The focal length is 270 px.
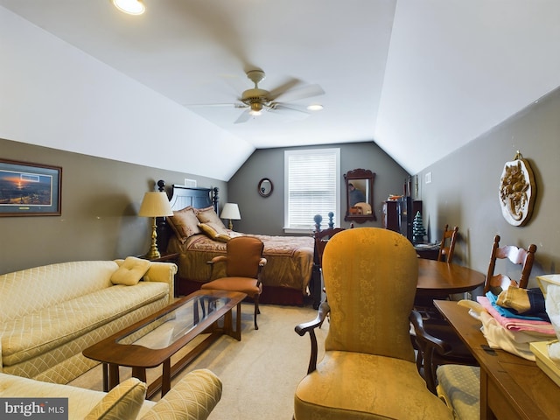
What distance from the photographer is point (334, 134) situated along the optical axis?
17.1 feet

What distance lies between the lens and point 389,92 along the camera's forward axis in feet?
10.3

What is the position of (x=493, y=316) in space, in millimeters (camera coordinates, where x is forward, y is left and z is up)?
(1107, -878, -438)

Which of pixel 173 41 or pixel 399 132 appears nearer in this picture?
pixel 173 41

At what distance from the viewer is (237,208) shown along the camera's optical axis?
609 centimetres

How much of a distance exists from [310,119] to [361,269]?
323 cm

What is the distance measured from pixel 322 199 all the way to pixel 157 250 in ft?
12.0

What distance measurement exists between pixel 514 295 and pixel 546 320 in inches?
4.6

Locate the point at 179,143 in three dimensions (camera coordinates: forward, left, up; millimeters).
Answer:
(4273, 1593, 1064)

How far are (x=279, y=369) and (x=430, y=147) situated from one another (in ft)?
10.3

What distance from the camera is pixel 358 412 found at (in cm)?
112

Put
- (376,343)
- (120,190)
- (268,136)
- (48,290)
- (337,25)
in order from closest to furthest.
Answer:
(376,343) < (337,25) < (48,290) < (120,190) < (268,136)

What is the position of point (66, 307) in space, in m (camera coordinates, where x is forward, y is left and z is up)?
(2.31, 1.83, -0.84)

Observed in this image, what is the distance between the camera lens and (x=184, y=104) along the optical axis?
366 cm

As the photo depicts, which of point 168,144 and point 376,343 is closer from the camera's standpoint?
point 376,343

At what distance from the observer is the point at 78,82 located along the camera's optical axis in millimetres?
2541

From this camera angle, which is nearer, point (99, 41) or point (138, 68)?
point (99, 41)

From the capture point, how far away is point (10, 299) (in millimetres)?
2178

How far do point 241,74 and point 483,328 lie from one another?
2.83 metres

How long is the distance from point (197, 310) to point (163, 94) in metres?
2.59

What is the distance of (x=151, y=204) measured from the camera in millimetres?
3600

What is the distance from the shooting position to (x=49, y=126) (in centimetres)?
263

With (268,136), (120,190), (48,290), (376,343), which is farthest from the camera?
(268,136)
